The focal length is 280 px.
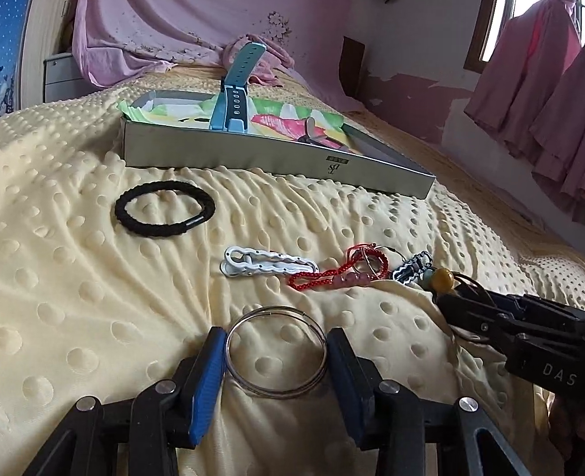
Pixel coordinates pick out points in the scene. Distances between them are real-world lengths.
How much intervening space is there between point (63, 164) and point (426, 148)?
1.264m

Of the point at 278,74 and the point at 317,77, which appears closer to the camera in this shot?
the point at 278,74

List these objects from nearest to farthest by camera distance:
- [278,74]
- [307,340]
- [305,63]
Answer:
[307,340], [278,74], [305,63]

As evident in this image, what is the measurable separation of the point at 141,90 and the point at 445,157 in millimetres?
1142

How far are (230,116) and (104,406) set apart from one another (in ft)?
0.700

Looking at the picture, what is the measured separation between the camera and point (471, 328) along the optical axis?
12.8cm

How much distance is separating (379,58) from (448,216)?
1772 mm

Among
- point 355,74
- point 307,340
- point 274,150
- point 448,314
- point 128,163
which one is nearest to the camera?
point 307,340

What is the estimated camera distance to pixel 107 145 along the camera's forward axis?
192 mm

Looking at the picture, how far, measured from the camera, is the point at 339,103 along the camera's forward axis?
1.465 meters

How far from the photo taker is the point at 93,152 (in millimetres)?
174

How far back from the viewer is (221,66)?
1.112 m

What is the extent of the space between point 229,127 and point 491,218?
761 millimetres

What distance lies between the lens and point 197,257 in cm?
12.7

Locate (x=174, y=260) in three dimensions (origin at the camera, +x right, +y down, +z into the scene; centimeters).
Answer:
(-5.4, 1.0, 11.9)

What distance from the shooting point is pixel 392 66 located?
1.448m

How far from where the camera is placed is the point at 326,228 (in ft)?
0.606

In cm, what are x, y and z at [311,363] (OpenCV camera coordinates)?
(0.8, 5.0, 10.2)

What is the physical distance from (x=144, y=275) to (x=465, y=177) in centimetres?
113.5

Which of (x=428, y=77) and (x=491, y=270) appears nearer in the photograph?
(x=491, y=270)

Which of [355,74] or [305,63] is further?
[355,74]

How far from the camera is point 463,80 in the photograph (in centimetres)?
100.1

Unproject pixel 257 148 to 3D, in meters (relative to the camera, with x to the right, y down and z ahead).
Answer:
(-0.027, -0.071, 0.210)
